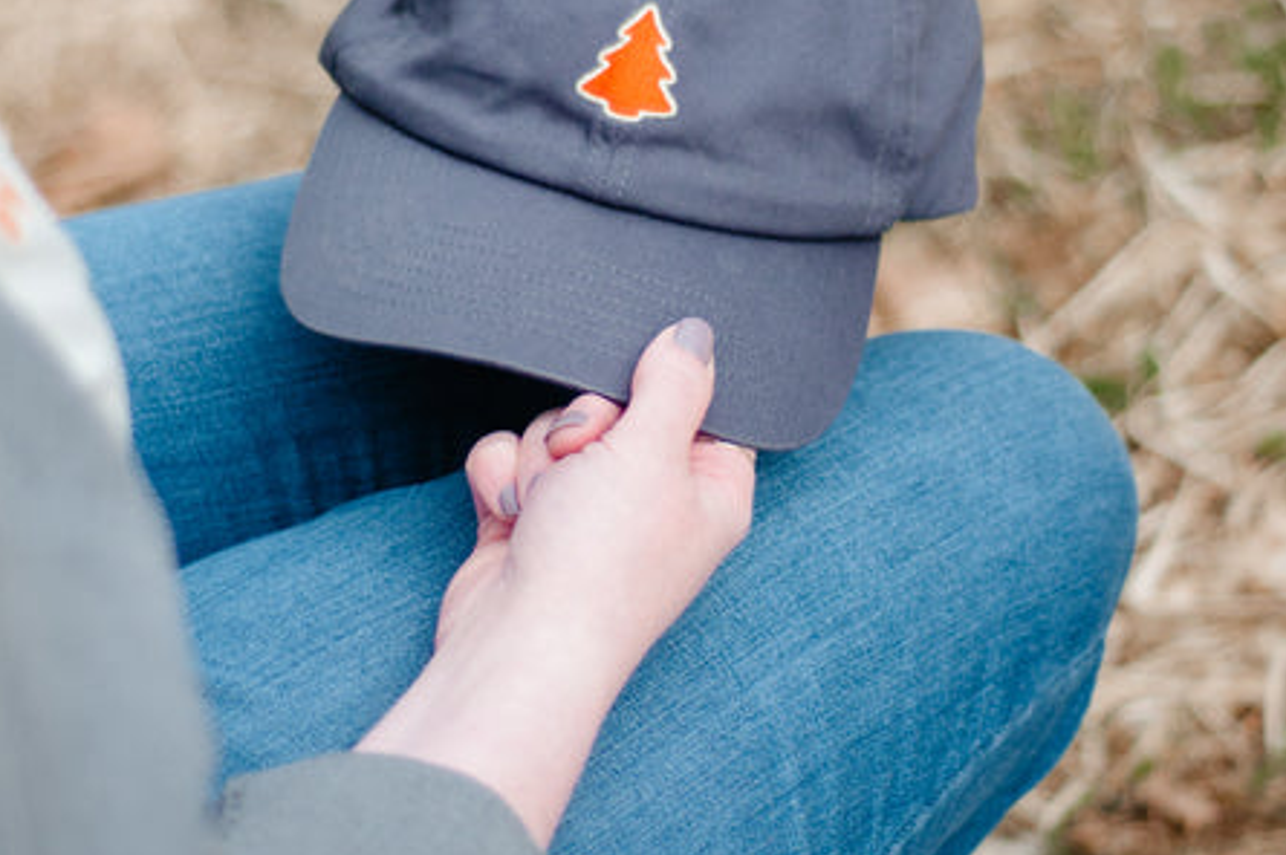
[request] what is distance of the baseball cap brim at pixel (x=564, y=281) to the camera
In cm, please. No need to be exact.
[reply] 57 centimeters.
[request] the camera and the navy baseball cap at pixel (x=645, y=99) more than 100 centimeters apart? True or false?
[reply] False.
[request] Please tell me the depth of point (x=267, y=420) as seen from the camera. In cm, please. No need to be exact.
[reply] 61 centimeters.
